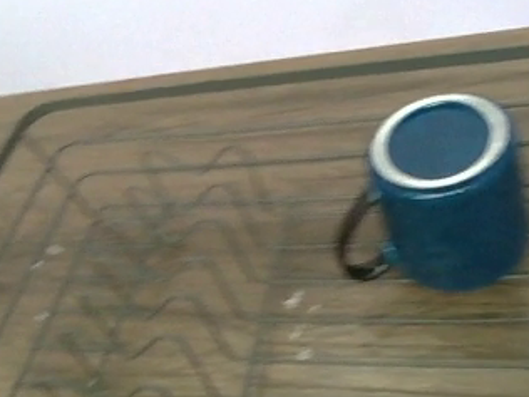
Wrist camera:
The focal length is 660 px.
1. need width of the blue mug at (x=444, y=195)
8.8 centimetres
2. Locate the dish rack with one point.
(x=287, y=77)
